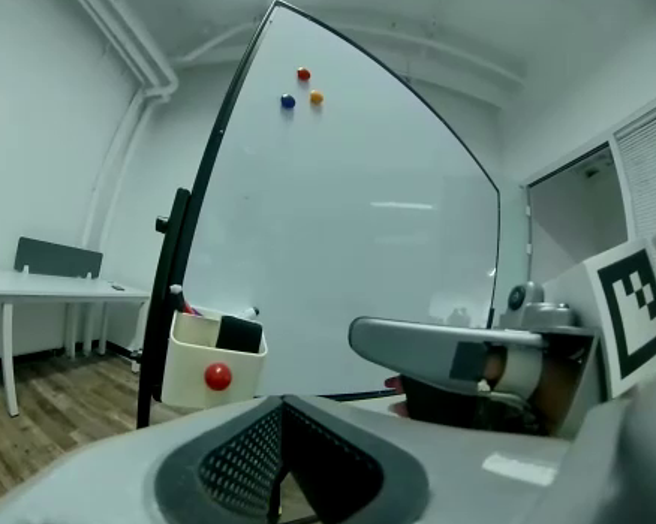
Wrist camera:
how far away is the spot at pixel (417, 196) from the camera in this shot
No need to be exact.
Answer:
I'd say 0.59 m.
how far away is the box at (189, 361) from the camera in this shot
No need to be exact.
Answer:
I'd say 0.20 m.
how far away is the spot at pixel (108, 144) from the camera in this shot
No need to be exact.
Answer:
I'd say 1.38 m.
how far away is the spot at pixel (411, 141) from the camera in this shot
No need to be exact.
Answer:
I'd say 0.59 m.
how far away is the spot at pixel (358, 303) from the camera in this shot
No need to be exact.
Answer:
I'd say 0.47 m.
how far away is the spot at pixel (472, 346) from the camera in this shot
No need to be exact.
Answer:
I'd say 0.09 m.
